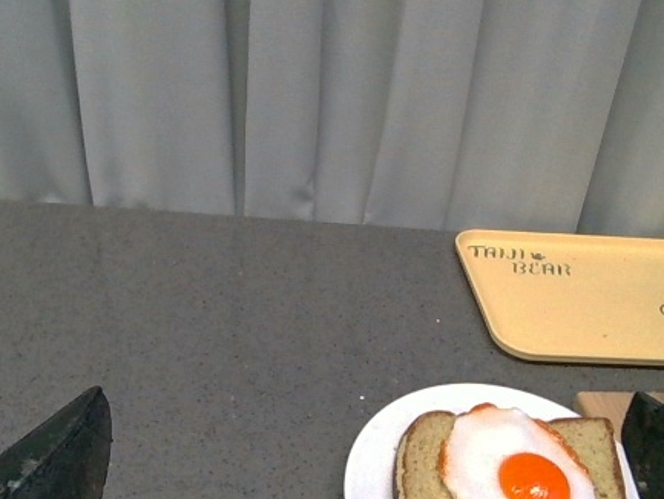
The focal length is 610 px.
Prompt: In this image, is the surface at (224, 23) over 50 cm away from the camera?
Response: yes

